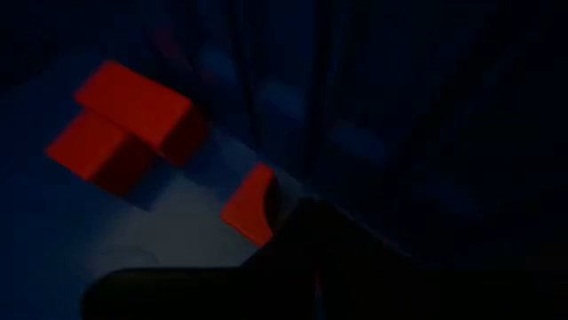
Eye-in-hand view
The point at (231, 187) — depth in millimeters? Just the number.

153

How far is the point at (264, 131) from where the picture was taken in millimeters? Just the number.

133

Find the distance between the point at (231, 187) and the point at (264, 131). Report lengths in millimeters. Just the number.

40

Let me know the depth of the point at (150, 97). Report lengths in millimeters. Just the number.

143

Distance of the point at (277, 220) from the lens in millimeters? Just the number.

141

